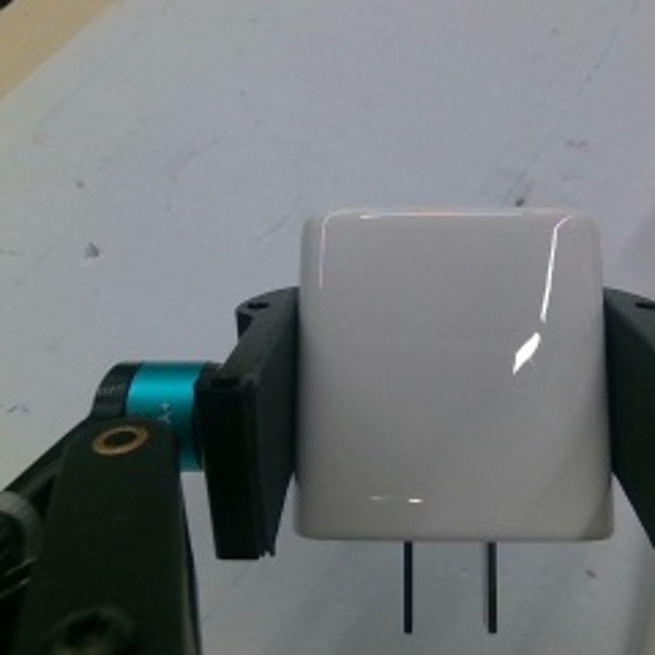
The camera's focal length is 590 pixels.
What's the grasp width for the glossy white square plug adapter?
0.041 meters
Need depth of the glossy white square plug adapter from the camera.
0.076 meters
